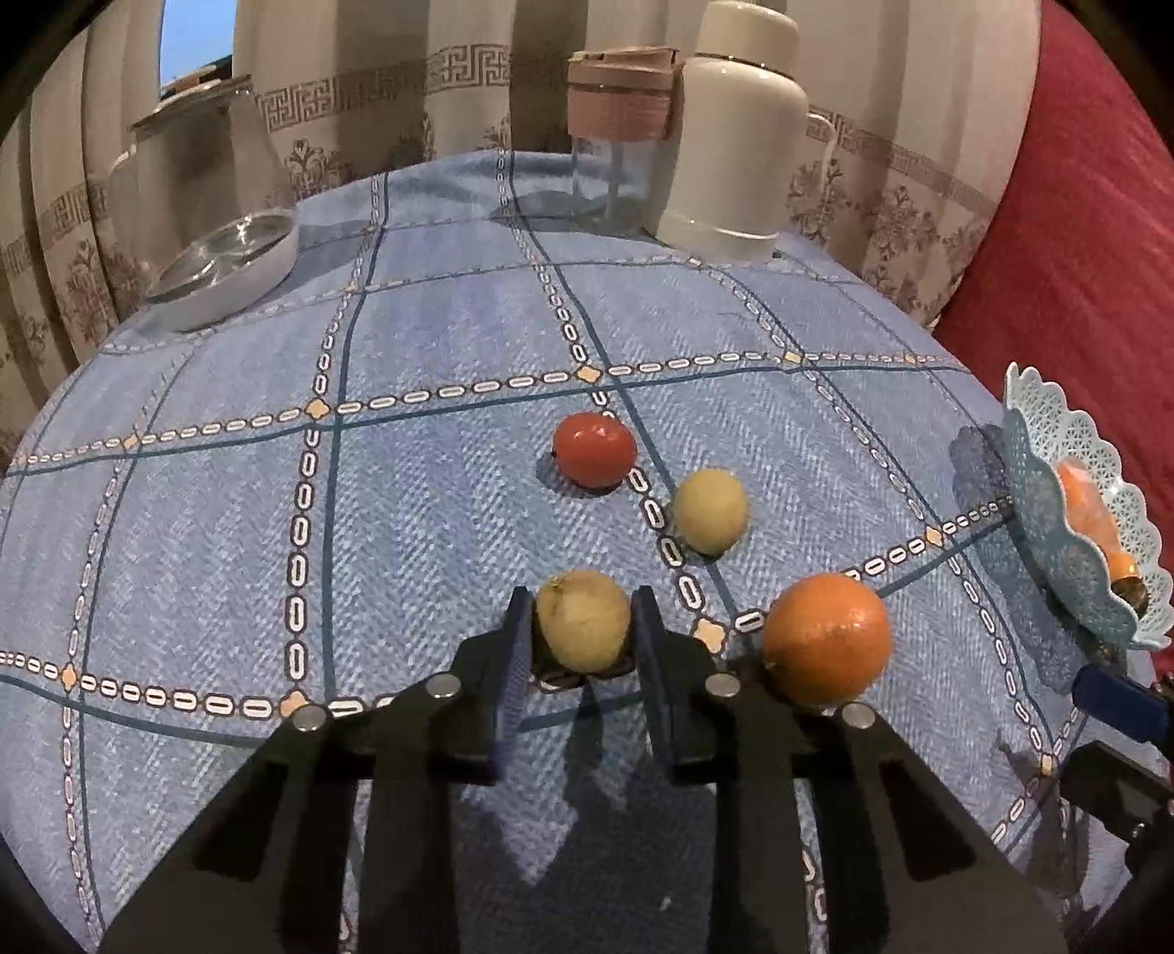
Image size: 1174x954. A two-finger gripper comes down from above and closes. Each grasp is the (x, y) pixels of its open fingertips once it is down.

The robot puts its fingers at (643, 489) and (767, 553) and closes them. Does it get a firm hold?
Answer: Yes

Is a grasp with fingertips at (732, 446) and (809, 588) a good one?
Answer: No

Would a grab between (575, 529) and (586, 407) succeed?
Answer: Yes

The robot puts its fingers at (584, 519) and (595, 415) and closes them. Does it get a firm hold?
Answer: Yes

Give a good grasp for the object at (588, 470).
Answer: [[587, 537], [610, 406]]

